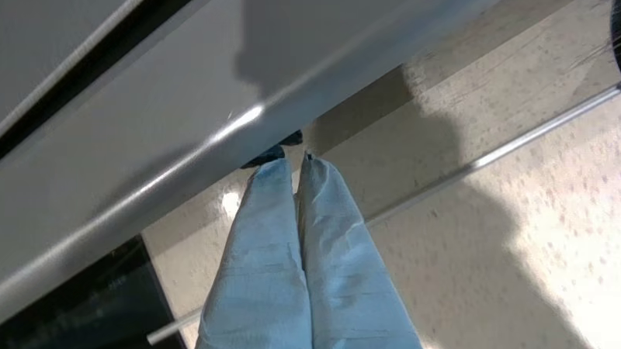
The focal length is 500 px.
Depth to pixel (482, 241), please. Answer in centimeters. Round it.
34

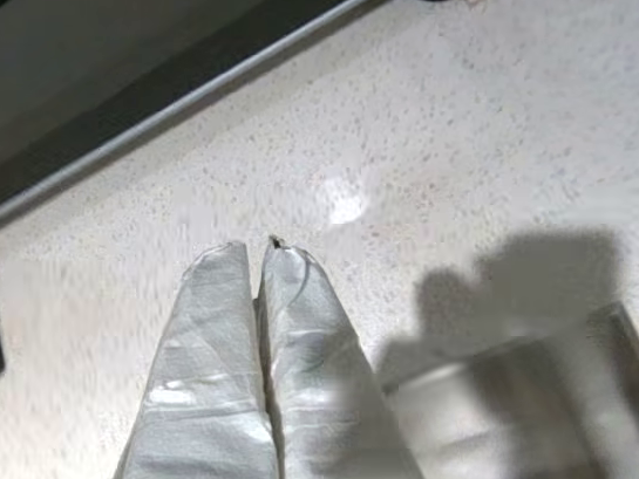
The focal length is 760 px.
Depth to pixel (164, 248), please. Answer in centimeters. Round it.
51

